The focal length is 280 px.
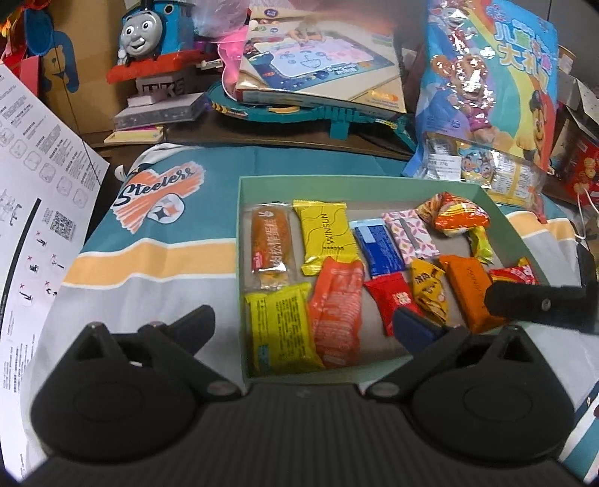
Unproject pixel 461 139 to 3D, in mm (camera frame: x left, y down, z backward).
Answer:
(-295, -187, -432)

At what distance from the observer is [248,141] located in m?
0.497

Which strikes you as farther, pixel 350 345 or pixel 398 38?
pixel 398 38

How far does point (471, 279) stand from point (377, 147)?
33.6 cm

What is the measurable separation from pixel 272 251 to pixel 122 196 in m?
0.285

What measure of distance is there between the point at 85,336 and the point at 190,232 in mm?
273

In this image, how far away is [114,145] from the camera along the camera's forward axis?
0.479m

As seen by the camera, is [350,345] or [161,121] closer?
[350,345]

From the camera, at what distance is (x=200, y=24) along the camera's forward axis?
16.79 inches

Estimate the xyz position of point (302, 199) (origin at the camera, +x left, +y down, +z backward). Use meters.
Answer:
(0.000, -0.054, -0.363)

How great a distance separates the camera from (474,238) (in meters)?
0.350

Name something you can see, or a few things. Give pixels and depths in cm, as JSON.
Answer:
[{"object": "small red packet", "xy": [393, 299], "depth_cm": 26.7}, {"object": "blue toy train", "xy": [149, 26], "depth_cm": 33.7}, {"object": "long orange packet", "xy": [337, 311], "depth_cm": 25.2}, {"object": "pale green box", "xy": [374, 187], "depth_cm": 36.9}, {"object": "yellow packet", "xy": [277, 333], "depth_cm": 22.8}, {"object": "large cartoon snack bag", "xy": [486, 93], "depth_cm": 38.0}]

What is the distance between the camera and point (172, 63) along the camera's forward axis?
38.7 centimetres

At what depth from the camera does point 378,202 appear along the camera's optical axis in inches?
15.18

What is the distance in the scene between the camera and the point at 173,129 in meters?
0.505

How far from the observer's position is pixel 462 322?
0.275 meters

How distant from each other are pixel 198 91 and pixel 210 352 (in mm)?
697
